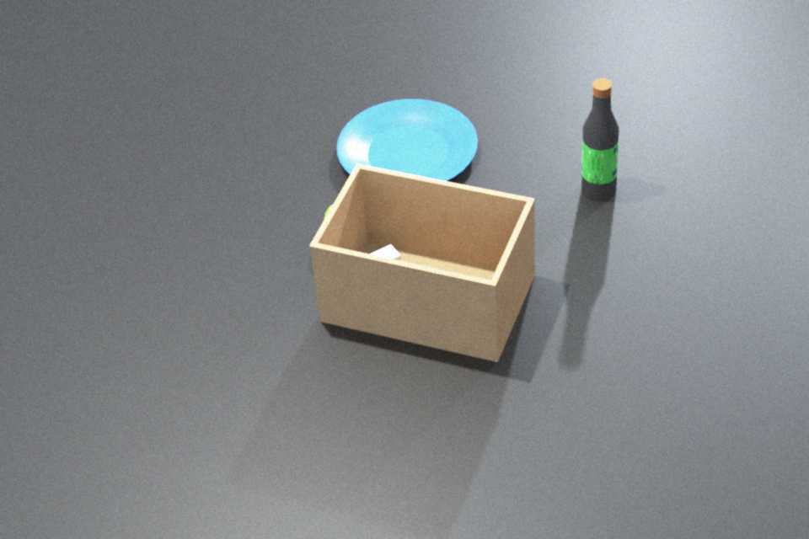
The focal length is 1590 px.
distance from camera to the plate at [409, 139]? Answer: Somewhere near 2.87m.
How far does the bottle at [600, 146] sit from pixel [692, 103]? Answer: Close to 0.34m.
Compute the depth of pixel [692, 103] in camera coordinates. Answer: About 2.90m.
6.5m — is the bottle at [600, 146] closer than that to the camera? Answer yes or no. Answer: yes
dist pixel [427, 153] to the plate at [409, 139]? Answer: The distance is about 0.05m.
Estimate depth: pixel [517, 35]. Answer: It's 3.07m away.
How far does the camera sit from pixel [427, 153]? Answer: 2.84m or so.
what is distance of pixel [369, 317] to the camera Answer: About 2.51m.
